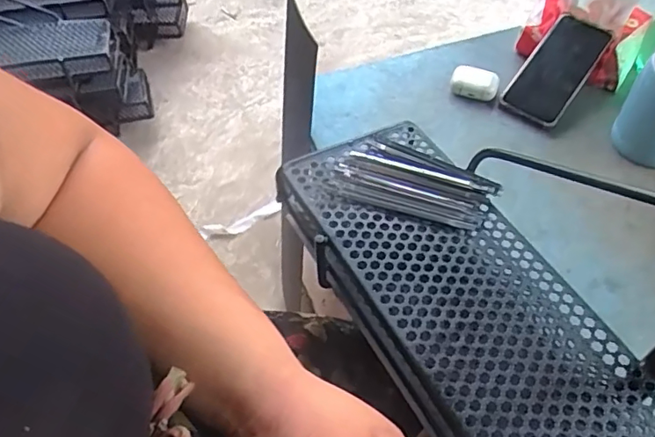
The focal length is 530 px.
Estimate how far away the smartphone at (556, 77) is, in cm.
70.7
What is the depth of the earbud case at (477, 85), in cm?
69.1
